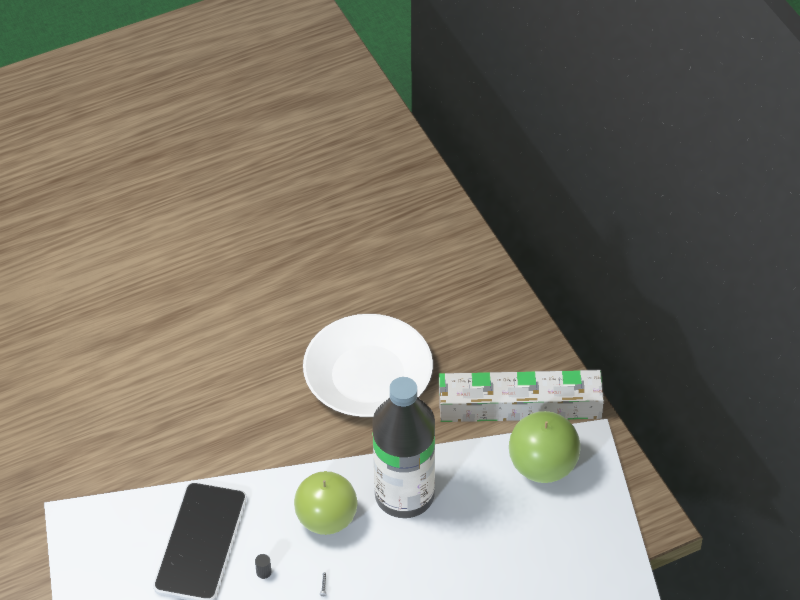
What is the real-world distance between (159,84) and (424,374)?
2.007ft

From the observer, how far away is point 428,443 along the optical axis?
2.340 metres

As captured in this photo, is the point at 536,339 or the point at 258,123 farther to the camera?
the point at 258,123

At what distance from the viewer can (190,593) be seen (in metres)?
2.361

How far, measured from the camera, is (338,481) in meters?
2.388

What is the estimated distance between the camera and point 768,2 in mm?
2186

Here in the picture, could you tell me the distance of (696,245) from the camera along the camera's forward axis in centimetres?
255.1

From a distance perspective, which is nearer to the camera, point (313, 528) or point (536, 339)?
point (313, 528)

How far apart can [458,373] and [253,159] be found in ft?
1.505

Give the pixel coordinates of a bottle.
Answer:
(404, 451)

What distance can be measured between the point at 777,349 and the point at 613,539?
28.6 cm

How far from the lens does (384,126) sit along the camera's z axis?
282.1 centimetres

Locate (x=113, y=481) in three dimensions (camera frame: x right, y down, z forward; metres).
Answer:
(-0.328, 0.208, 2.469)

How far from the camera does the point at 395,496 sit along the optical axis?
2.399 metres

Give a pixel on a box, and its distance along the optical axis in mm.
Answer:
(519,395), 2495 mm

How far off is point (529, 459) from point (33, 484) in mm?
568

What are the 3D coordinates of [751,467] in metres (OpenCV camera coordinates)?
(0.429, 0.204, 2.632)

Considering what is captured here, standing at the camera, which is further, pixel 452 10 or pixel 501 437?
pixel 452 10

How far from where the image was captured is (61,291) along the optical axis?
8.688 feet
